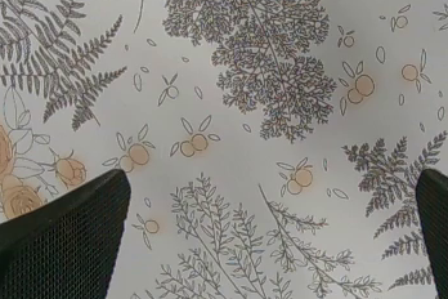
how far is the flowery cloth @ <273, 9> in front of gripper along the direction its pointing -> 0.134 meters.
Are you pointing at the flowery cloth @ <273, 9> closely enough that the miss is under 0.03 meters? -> No.
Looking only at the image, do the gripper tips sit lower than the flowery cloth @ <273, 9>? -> Yes.
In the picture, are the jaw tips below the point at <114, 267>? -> No.
